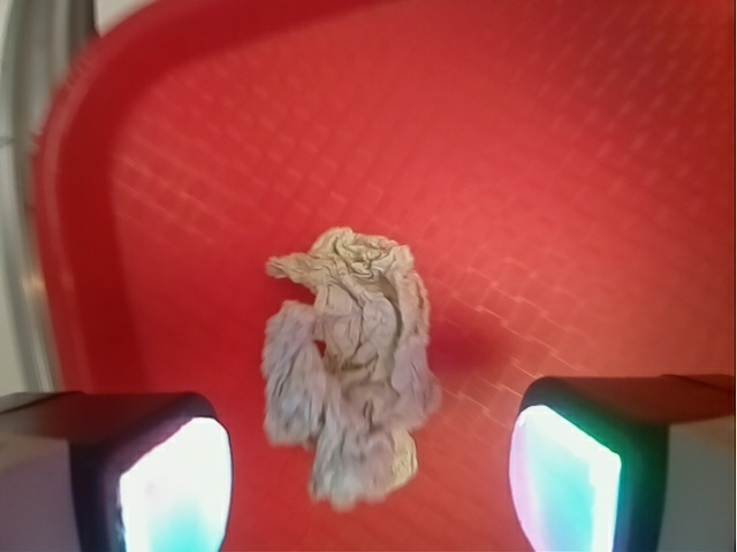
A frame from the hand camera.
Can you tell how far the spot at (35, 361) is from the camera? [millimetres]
128 mm.
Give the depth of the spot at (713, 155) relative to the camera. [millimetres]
113 mm.
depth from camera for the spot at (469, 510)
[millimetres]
114 mm.
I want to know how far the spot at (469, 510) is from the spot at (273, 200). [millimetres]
115 mm.
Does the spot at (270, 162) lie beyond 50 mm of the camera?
Yes.
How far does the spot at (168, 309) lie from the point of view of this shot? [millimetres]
122 mm.
